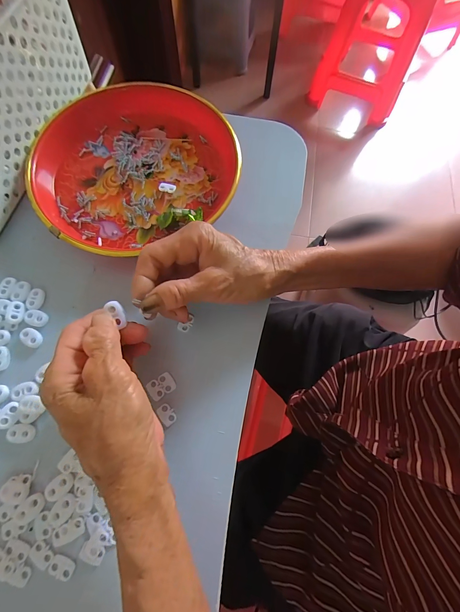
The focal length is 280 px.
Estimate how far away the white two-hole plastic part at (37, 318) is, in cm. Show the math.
Opposite edges: (23, 318), (48, 318)
Real size ≈ 2.4 cm
Size in the image = 48 − 23 = 25 px
Distance from the camera = focal length × real size / size in the image = 280 × 2.4 / 25 = 26.9 cm
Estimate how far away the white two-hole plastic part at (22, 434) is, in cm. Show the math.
Opposite edges: (6, 433), (35, 433)
Real size ≈ 2.5 cm
Size in the image = 35 − 6 = 29 px
Distance from the camera = focal length × real size / size in the image = 280 × 2.5 / 29 = 24.1 cm
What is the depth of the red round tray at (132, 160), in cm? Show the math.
Opposite edges: (24, 170), (241, 169)
Real size ≈ 23.6 cm
Size in the image = √((241 − 24)² + (170 − 169)²) = 217 px
Distance from the camera = focal length × real size / size in the image = 280 × 23.6 / 217 = 30.5 cm
